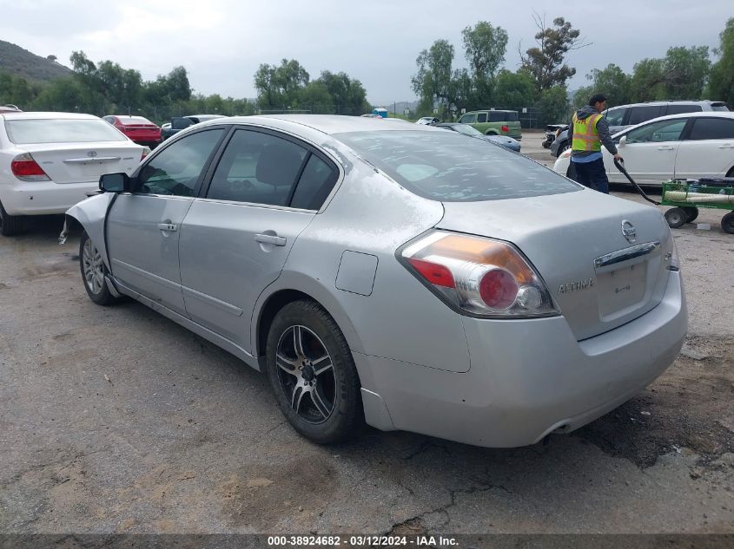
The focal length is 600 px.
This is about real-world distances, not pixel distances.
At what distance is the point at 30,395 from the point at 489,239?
2924 mm

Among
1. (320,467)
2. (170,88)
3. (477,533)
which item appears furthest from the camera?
(170,88)

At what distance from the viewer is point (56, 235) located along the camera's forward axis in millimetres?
8320

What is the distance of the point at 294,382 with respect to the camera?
3.06 metres

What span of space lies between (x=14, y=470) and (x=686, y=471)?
122 inches

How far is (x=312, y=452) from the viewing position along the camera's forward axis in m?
2.92

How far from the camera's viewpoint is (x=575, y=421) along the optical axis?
7.70 ft

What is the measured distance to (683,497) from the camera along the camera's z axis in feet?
8.29

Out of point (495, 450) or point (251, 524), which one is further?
point (495, 450)

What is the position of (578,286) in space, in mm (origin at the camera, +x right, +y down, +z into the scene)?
(838, 48, 2367)

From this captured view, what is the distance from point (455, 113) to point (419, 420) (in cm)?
6348

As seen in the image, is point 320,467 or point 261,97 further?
point 261,97

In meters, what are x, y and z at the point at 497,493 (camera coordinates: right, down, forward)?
(0.56, 0.95, 2.58)

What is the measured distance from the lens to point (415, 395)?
7.88 ft

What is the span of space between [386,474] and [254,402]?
1070 mm

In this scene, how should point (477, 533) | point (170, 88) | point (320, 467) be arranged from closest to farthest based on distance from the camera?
point (477, 533) → point (320, 467) → point (170, 88)

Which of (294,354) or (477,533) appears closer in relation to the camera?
(477,533)

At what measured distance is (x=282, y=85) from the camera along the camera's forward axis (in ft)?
199

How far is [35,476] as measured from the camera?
2756mm

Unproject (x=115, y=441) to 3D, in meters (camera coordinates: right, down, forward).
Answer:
(-1.29, 0.86, 3.06)

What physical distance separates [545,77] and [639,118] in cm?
6345

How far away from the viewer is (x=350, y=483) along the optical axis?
8.77ft

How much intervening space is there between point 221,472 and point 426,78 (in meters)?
65.4
